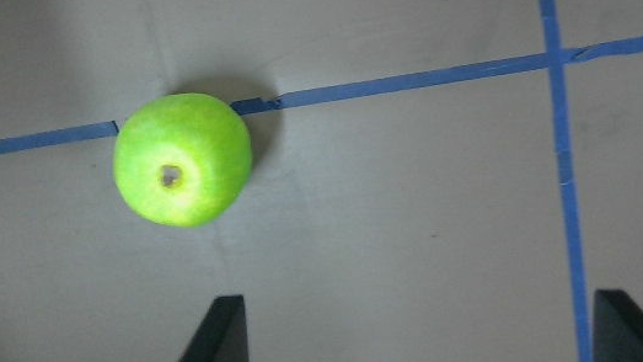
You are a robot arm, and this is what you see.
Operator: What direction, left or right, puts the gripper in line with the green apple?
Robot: Left.
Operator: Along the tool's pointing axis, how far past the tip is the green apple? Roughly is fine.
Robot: Roughly 16 cm.
